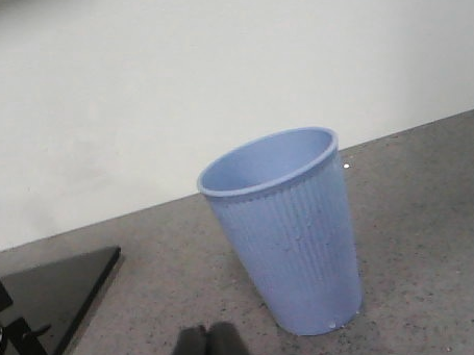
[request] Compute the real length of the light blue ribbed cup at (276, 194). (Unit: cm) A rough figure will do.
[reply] approx. 12 centimeters
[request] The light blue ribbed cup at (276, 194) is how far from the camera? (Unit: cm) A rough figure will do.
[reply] approx. 25 centimeters
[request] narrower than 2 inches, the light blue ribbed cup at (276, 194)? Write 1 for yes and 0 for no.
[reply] 0
